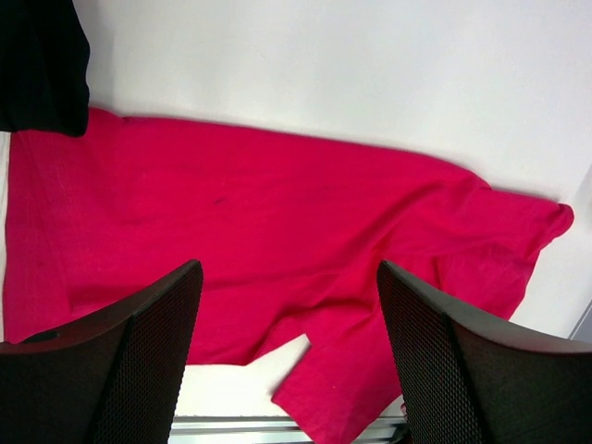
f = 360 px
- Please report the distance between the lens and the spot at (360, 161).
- 38.6 centimetres
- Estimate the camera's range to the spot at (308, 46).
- 32.9 centimetres
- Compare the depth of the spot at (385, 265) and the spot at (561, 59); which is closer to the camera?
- the spot at (385, 265)
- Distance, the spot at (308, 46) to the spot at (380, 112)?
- 10.0 centimetres
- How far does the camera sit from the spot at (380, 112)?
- 37.6 centimetres
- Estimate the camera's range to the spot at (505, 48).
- 39.7 centimetres
